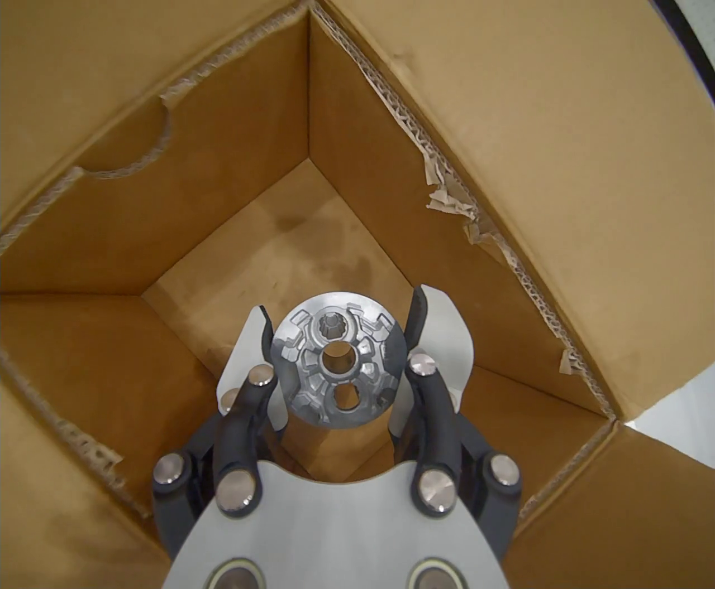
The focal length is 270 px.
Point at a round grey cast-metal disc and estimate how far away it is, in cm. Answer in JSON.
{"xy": [351, 318], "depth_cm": 11.9}
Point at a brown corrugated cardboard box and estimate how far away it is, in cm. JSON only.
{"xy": [199, 162], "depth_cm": 16.4}
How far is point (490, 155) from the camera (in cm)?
13.2
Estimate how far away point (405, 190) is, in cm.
17.7
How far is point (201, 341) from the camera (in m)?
0.265
